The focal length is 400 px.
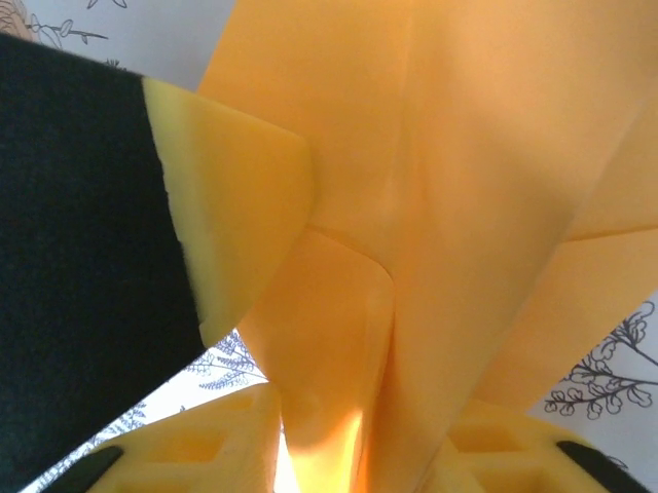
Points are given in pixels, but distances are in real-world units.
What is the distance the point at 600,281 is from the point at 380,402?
0.165 ft

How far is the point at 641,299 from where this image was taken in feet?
0.241

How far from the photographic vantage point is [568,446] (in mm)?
61

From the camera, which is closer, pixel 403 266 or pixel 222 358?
pixel 403 266

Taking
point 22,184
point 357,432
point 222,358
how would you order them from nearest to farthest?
point 22,184
point 357,432
point 222,358

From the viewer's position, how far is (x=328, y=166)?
0.292 feet

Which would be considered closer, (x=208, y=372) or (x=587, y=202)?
(x=587, y=202)

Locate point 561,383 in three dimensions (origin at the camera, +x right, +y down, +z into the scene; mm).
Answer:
(47, 28, 81)

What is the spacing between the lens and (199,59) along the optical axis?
3.95 inches

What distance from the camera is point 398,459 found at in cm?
7.8

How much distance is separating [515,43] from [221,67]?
0.219 feet

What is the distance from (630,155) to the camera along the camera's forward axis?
0.232 ft

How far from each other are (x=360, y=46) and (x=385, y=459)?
0.087 meters

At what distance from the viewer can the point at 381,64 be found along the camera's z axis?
8.4 cm

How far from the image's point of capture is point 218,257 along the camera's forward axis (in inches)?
2.13

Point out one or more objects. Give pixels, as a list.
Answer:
- paper (452, 205)

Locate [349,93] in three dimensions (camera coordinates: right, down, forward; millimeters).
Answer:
(4, -33, 87)

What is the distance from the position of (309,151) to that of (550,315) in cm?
6.0
